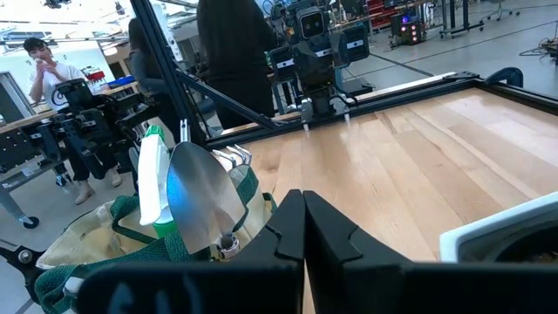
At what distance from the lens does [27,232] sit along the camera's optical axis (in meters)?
2.74

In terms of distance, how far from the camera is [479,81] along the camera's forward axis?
655 mm

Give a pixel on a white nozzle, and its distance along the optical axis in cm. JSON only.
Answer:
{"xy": [153, 182], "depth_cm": 19.6}

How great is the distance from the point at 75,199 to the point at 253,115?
339.8 centimetres

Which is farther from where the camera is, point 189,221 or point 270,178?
point 270,178

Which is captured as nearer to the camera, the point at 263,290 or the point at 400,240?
the point at 263,290

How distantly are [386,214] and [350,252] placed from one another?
327 mm

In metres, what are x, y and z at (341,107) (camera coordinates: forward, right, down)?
(0.743, 0.167, -0.125)

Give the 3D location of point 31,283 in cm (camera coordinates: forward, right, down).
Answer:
(21.3, -18.6, 9.7)

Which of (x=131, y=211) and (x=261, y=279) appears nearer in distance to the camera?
(x=261, y=279)

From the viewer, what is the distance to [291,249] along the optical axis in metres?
0.06

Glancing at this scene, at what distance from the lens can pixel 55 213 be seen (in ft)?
9.86

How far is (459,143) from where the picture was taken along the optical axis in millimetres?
463

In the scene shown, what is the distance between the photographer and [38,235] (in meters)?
2.64

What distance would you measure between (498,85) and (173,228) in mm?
718

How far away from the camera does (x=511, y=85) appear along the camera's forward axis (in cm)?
60.3

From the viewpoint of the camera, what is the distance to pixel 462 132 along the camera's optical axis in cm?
49.5

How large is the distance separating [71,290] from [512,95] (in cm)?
74.0
